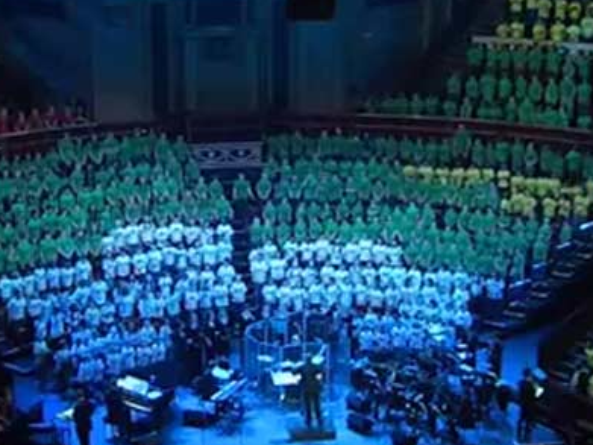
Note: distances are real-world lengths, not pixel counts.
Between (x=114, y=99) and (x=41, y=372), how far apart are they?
25.0ft

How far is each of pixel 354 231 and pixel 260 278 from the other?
156cm

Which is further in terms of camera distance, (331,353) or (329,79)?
(329,79)

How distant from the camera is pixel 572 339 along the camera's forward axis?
22.8 metres

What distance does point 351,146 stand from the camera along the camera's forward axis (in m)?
26.3

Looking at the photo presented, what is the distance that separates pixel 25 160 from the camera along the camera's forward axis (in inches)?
1010

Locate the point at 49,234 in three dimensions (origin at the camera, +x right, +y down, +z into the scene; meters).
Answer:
(-3.41, 0.17, 23.45)

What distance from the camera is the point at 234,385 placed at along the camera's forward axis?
2136cm

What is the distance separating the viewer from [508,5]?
28.3m

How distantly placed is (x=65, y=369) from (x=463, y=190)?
697cm

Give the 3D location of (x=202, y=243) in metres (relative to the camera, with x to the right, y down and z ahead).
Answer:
(-1.31, 0.30, 23.82)

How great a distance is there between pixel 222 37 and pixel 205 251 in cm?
608

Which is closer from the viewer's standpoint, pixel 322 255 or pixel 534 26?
pixel 322 255

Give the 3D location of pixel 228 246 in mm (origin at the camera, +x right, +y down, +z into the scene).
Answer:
(-955, 339, 23871)

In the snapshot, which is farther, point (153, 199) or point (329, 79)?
point (329, 79)

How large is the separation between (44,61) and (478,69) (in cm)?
727

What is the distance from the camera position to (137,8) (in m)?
27.9

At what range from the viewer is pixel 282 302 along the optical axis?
75.3ft

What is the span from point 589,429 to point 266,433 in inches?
158

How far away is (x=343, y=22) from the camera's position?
2877 centimetres

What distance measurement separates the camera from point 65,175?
83.9ft
